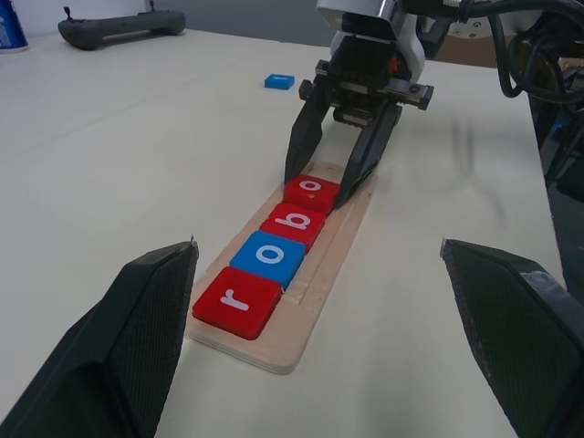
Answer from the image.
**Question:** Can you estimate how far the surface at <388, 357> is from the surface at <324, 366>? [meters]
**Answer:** approx. 0.028 meters

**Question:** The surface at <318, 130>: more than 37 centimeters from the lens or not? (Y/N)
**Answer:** N

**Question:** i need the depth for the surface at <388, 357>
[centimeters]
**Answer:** approx. 15.3 centimeters

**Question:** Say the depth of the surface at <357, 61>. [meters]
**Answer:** approx. 0.238 meters

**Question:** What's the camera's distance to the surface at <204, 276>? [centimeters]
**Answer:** approx. 18.4 centimeters

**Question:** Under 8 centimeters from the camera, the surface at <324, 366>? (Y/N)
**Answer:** N

